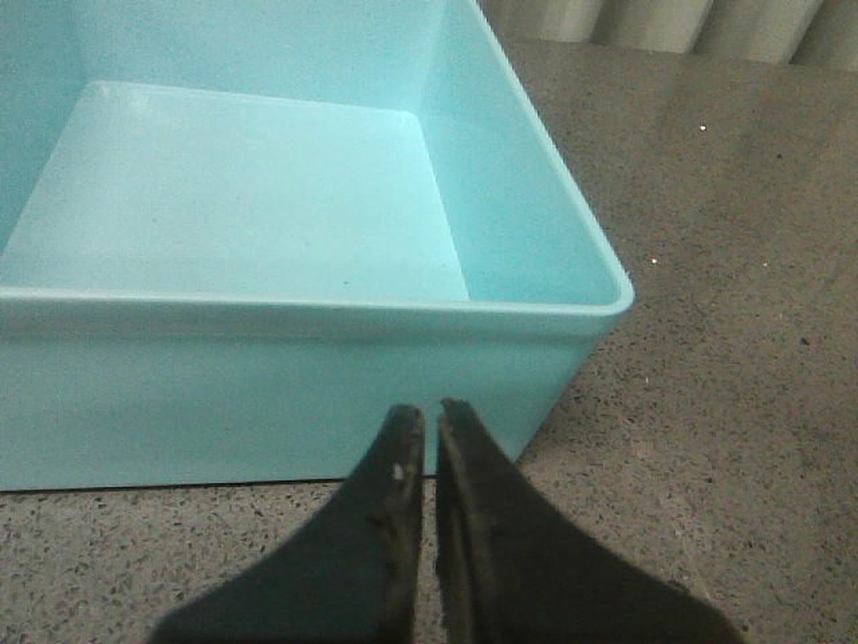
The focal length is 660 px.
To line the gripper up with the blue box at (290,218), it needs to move 3 inches to the left.
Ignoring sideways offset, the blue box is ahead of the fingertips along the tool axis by 10 inches.
